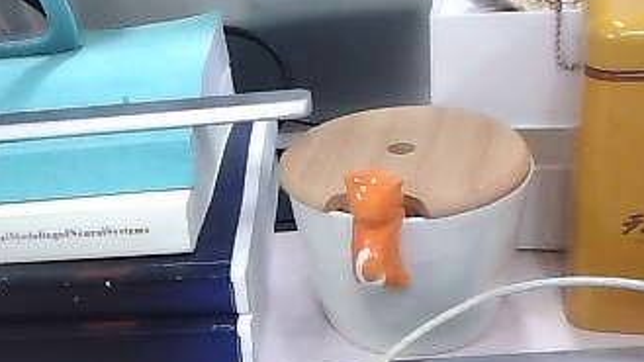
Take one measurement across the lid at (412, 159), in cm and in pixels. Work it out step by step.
Physical span ≈ 10.3 cm
Edges: (285, 151), (529, 168)
Apparent span = √((529 - 285)² + (168 - 151)²) = 245 px
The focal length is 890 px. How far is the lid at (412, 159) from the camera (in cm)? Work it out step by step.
Depth = focal length · physical span / apparent span = 890 · 10.3 / 245 = 37.4 cm
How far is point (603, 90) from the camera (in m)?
0.34
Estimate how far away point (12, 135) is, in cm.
39.7
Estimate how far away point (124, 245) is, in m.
0.39
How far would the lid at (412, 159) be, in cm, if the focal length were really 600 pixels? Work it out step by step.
Depth = focal length · physical span / apparent span = 600 · 10.3 / 245 = 25.2 cm
